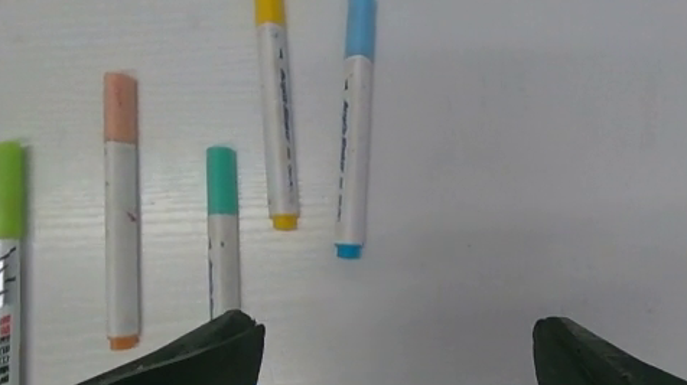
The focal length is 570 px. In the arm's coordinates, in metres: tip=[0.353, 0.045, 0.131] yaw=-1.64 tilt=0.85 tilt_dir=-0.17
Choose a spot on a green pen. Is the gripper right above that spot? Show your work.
Green pen: at (6, 155)
Where the gripper would land: (370, 285)
Offset right in the image ≈ -0.157 m
Offset up in the image ≈ 0.058 m
Image right, in the arm's axes = (cos(yaw), sin(yaw)) = (cos(-1.64), sin(-1.64)) = (-0.069, -0.998)
Image up, in the arm's axes = (-sin(yaw), cos(yaw)) = (0.998, -0.069)
Move = offset right · image right + offset up · image up = -0.157 · (-0.069, -0.998) + 0.058 · (0.998, -0.069) = (0.069, 0.153) m
New position = tip + move = (0.353, 0.045) + (0.069, 0.153) = (0.422, 0.198) m
Length of the move = √(0.069² + 0.153²) = 0.168 m
Lined up (within 0.02 m)? 0.168 ≥ 0.02, so no
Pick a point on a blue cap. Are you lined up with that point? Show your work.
Blue cap: at (361, 3)
Where the gripper would land: (370, 285)
Offset right in the image ≈ -0.005 m
Offset up in the image ≈ 0.130 m
Image right, in the arm's axes = (cos(yaw), sin(yaw)) = (cos(-1.64), sin(-1.64)) = (-0.069, -0.998)
Image up, in the arm's axes = (-sin(yaw), cos(yaw)) = (0.998, -0.069)
Move = offset right · image right + offset up · image up = -0.005 · (-0.069, -0.998) + 0.130 · (0.998, -0.069) = (0.130, -0.004) m
New position = tip + move = (0.353, 0.045) + (0.130, -0.004) = (0.483, 0.041) m
Length of the move = √(0.130² + (-0.004)²) = 0.130 m
Lined up (within 0.02 m)? 0.130 ≥ 0.02, so no
